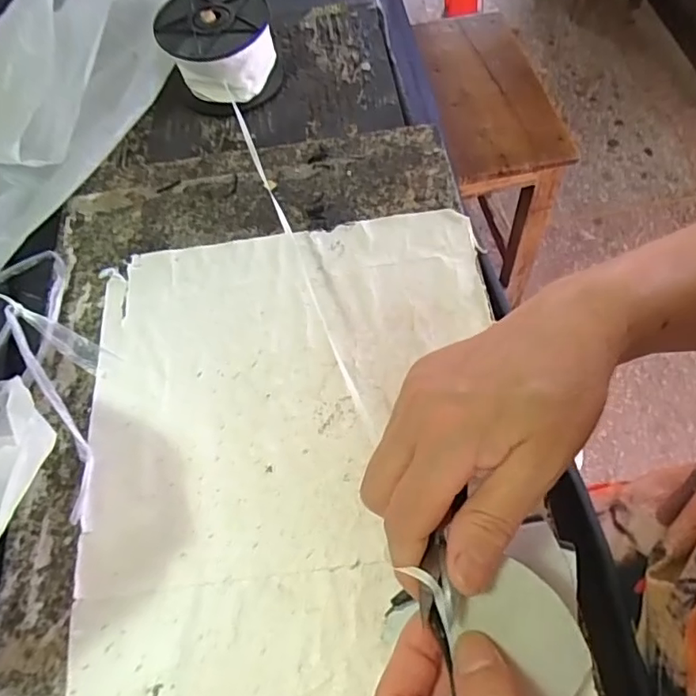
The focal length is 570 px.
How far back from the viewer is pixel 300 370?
0.359m

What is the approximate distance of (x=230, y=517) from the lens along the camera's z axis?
31.9cm

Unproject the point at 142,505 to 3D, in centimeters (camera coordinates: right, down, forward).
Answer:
(-11.5, 8.8, 32.6)

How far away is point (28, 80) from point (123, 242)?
157 mm

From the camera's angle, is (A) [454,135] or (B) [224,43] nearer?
(B) [224,43]

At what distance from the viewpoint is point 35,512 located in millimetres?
330

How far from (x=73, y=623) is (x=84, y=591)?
0.015 metres

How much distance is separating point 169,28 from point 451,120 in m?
0.453

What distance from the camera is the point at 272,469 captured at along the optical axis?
1.081ft

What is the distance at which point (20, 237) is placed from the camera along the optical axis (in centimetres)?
42.1

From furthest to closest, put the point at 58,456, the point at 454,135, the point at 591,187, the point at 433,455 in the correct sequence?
the point at 591,187, the point at 454,135, the point at 58,456, the point at 433,455

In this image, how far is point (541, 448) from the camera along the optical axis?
8.71 inches

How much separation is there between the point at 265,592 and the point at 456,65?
2.600ft

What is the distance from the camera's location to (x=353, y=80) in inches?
19.24

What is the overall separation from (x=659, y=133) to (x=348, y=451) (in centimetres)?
150.1

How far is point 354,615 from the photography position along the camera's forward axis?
293mm

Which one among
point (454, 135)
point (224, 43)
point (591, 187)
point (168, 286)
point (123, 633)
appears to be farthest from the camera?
point (591, 187)

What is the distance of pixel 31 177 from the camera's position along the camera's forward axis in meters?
0.447

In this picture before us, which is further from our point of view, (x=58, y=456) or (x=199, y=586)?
(x=58, y=456)

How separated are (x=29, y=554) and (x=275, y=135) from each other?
34.6 centimetres

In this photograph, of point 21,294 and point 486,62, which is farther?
point 486,62

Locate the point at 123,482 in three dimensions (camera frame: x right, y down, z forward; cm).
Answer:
(-12.9, 7.7, 33.3)

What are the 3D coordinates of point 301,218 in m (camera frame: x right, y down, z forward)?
(-0.034, -0.094, 0.414)
